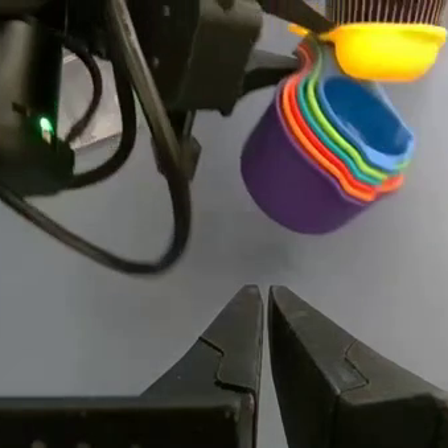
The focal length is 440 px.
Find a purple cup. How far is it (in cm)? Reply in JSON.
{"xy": [294, 189], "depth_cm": 21.6}
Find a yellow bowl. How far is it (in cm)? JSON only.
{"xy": [385, 52], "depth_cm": 20.6}
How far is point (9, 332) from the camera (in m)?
0.26
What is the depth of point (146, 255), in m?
0.29
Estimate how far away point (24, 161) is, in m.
0.15
